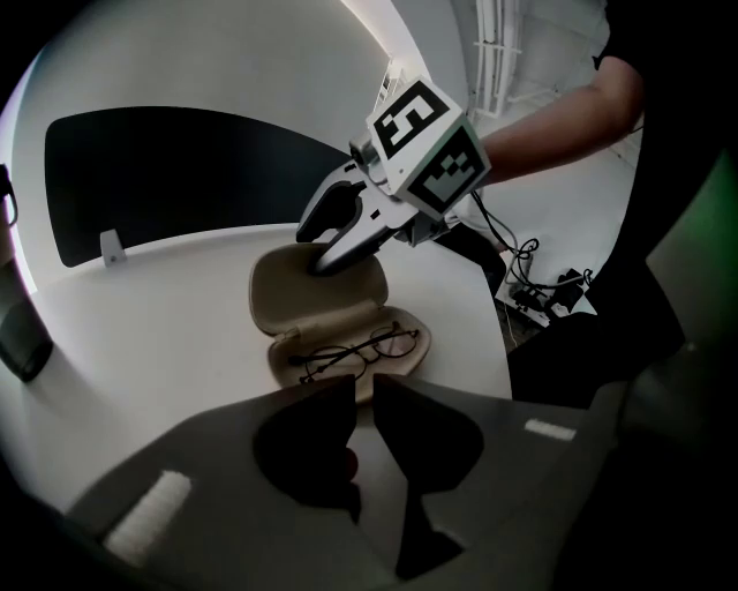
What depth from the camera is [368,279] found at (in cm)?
19.8

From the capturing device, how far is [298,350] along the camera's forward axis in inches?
5.41

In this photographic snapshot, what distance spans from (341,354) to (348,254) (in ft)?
0.299

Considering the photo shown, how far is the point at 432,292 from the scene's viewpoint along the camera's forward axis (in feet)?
1.190

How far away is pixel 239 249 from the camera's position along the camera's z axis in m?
0.288

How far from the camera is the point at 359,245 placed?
0.148 meters

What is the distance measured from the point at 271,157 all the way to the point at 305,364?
441 mm

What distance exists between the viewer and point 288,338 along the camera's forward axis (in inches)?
5.05

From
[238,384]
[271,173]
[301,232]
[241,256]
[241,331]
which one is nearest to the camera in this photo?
[238,384]

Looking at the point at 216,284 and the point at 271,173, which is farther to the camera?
the point at 271,173

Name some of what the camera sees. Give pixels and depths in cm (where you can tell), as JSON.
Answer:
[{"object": "case", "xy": [332, 304], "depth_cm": 16.9}, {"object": "glasses", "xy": [359, 350]}]

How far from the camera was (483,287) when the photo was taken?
52.2 cm

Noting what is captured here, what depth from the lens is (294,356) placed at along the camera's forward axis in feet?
0.442

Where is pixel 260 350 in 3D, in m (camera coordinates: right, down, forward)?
(-0.101, 0.054, 0.146)

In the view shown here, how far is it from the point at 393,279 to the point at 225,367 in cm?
31.3

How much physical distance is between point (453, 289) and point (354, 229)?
1.186ft

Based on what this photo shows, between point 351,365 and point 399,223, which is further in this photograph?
point 351,365

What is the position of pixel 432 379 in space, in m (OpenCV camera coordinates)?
(0.072, 0.094, 0.171)
